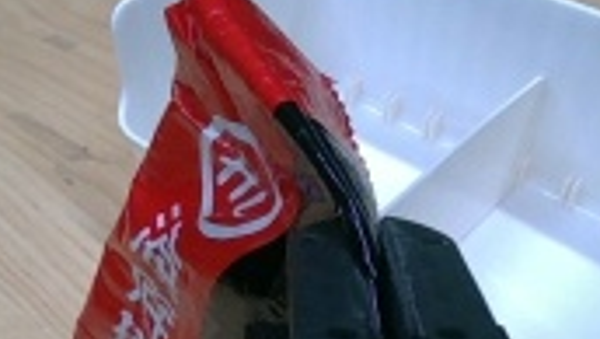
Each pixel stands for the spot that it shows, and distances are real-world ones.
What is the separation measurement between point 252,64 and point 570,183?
0.846ft

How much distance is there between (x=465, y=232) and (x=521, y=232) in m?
0.028

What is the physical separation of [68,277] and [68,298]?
12 millimetres

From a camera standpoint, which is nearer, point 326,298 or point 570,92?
point 326,298

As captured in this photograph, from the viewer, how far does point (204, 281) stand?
0.439ft

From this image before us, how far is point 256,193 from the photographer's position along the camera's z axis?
0.410ft

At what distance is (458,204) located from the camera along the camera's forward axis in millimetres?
312

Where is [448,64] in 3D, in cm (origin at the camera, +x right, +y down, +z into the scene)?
(6.9, -4.8, 36.3)

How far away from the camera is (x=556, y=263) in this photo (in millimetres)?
323

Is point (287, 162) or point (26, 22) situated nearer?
point (287, 162)

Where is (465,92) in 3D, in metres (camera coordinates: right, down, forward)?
(0.078, -0.035, 0.363)

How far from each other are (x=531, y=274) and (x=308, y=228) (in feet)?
0.761

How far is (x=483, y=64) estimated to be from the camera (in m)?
0.350

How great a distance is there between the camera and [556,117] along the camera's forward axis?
1.096 feet

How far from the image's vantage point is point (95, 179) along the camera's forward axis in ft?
1.224

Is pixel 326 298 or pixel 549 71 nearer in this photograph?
pixel 326 298

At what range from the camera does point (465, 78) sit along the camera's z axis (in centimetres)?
35.9

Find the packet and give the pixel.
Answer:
(172, 256)
